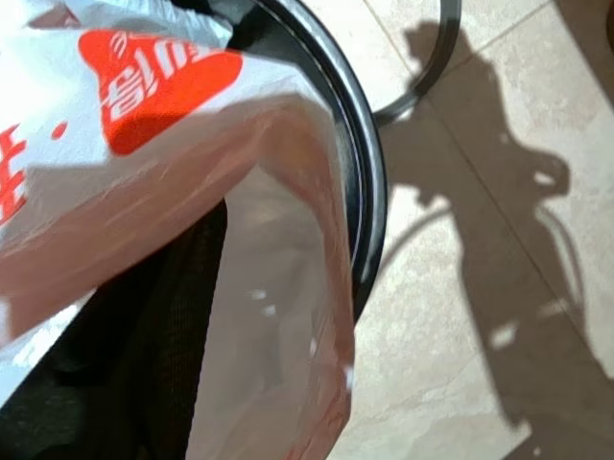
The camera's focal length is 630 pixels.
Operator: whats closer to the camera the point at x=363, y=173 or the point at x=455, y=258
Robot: the point at x=363, y=173
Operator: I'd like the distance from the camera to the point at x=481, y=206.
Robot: 62.4 cm
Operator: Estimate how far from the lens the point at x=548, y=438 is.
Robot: 64.9 cm
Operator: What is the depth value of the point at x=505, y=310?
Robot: 63.4 cm
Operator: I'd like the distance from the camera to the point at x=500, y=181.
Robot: 62.6 cm
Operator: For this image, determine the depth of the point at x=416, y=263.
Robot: 61.5 cm
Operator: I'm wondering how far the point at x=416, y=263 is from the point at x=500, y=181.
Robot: 12.3 cm
